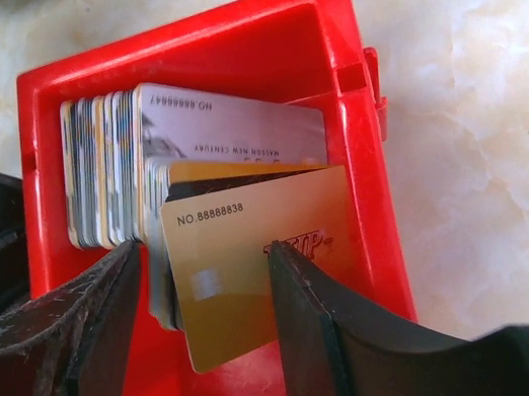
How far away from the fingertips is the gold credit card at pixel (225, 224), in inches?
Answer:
approx. 0.7 inches
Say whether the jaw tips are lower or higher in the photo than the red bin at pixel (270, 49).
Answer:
lower
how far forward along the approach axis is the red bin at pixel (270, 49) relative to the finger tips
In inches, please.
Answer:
approx. 1.9 inches
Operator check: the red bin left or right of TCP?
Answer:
right
